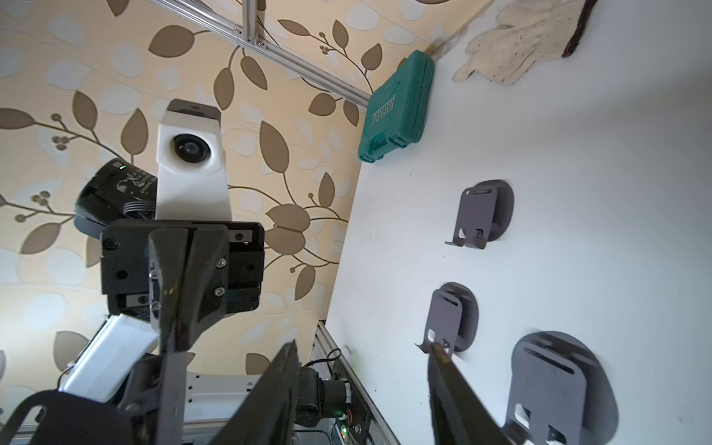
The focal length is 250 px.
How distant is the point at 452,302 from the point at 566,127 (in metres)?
0.235

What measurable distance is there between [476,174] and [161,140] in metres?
0.369

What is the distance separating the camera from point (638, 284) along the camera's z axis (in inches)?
7.84

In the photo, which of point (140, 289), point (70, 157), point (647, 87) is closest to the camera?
point (140, 289)

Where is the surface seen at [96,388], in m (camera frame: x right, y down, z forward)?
(-0.315, 0.188, 0.297)

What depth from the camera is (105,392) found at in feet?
0.987

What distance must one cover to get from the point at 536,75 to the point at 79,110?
97.0 cm

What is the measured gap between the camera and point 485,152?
366 mm

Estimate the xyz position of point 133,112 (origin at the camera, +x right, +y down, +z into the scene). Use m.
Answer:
(-0.602, -0.258, 0.656)

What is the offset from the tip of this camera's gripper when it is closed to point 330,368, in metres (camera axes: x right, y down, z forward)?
(-0.079, 0.305, 0.536)

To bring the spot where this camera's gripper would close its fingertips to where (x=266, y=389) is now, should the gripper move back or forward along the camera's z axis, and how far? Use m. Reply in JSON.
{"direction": "back", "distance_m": 0.024}

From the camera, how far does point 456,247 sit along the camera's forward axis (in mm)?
377

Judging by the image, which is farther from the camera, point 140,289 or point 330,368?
point 330,368

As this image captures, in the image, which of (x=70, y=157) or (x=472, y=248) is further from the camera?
(x=70, y=157)

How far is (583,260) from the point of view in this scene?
23.4 cm

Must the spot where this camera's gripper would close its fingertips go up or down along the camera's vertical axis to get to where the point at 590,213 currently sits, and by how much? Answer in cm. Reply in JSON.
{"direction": "up", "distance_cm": 5.5}

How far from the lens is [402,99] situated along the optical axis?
549mm

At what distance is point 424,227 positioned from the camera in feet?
1.515

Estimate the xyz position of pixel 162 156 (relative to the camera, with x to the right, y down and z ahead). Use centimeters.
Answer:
(-13.0, -3.7, 16.2)

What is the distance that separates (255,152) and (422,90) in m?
0.520

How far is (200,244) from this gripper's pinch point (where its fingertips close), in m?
0.136

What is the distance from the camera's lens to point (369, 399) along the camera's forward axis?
49.7 centimetres

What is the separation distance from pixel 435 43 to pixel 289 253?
683 millimetres

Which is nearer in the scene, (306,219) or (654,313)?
(654,313)

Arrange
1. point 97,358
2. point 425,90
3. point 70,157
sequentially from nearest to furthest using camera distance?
point 97,358, point 425,90, point 70,157

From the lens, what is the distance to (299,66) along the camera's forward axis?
30.72 inches

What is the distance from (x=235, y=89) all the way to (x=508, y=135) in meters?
0.754
